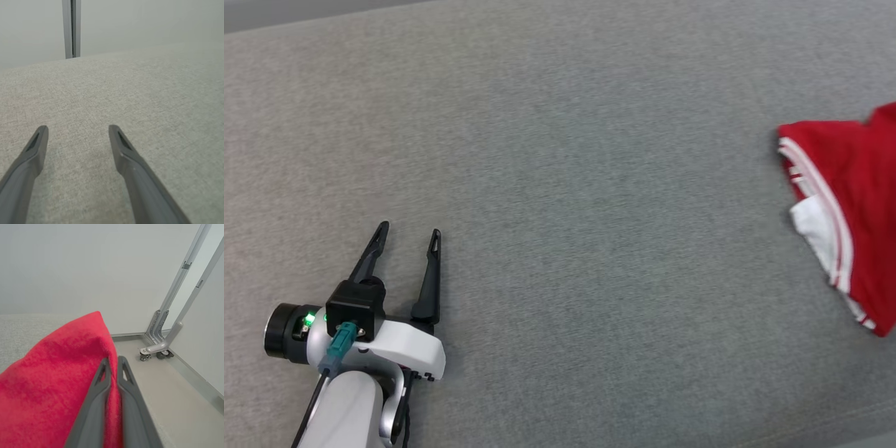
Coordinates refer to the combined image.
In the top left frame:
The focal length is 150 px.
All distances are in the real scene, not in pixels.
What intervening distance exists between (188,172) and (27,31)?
21.60 inches

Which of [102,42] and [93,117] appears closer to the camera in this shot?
[93,117]

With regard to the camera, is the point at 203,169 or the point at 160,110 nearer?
the point at 203,169

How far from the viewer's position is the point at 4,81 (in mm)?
189

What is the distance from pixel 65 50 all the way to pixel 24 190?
578 millimetres

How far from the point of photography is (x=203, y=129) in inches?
5.96

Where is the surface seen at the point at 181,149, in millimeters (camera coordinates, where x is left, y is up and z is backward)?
(-54, -29, -130)

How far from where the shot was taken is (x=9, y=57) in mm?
454

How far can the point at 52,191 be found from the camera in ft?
0.286

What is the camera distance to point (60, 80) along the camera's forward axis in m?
0.200

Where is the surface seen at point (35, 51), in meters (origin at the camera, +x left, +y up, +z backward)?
(0.260, 0.212, -0.493)

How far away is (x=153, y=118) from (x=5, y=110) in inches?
5.80

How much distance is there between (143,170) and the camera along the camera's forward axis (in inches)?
2.77

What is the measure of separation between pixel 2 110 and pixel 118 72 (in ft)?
0.537

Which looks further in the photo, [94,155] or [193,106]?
[193,106]

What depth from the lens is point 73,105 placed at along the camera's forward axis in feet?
0.511

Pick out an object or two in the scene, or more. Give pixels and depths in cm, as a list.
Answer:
- grey post (68, 28): 52.2 cm

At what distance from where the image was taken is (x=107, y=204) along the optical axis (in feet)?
0.290
